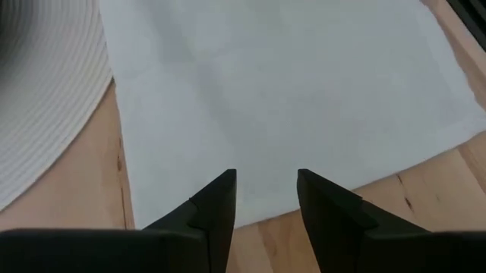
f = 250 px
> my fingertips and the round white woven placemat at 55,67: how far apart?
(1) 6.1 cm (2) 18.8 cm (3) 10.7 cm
(2) 18.8 cm
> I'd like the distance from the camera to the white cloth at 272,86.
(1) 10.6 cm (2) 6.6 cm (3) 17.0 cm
(3) 17.0 cm
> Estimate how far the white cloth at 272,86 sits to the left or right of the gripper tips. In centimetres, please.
right: 0.8 cm
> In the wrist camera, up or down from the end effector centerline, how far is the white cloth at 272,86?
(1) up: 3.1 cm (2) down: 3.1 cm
(1) up: 3.1 cm
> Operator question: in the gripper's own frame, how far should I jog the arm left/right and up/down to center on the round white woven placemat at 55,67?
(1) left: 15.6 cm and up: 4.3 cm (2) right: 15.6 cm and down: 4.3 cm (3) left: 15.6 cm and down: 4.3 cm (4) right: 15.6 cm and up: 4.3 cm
(1) left: 15.6 cm and up: 4.3 cm
